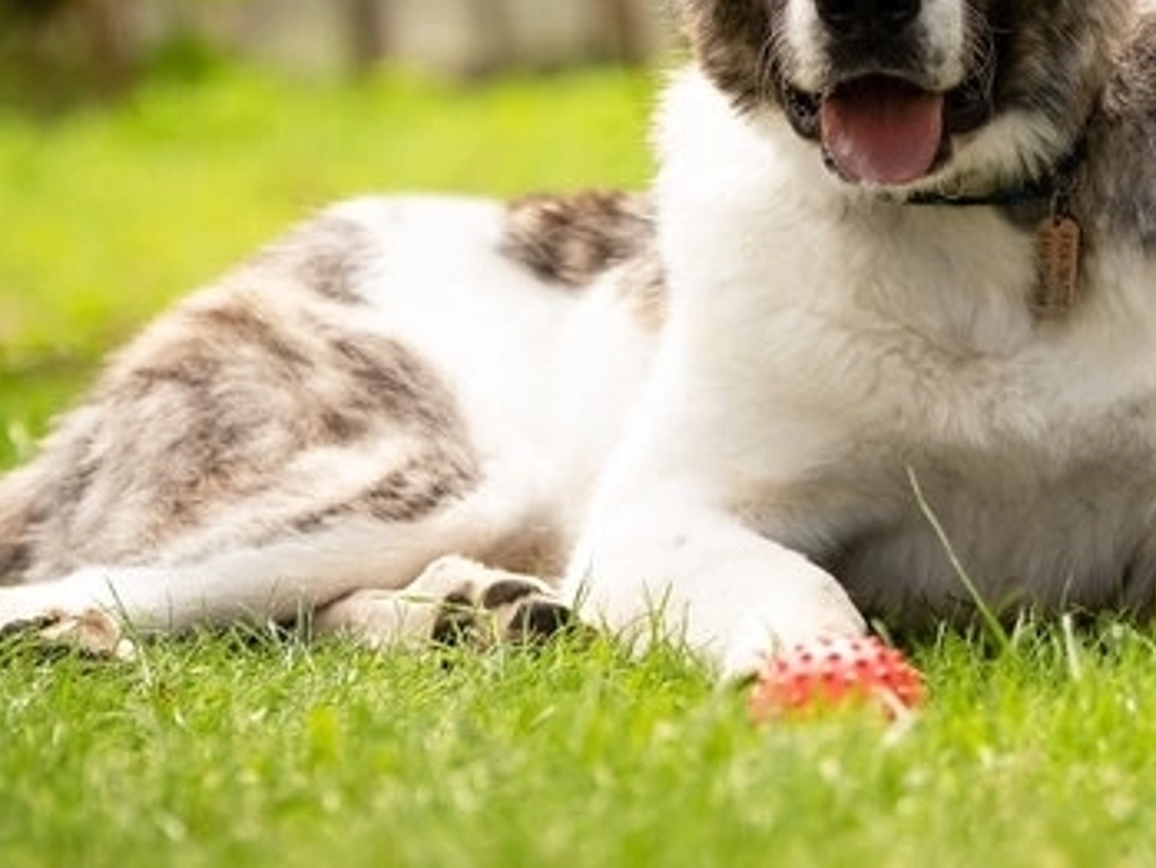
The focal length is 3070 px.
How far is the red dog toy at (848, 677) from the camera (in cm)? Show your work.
Edge pixels: (750, 688), (925, 682)
Actual size ≈ 19.5 cm
Apparent size = √((925 - 750)² + (688 - 682)²) = 175 px
Depth = focal length × actual size / apparent size = 3070 × 19.5 / 175 = 342.1 cm
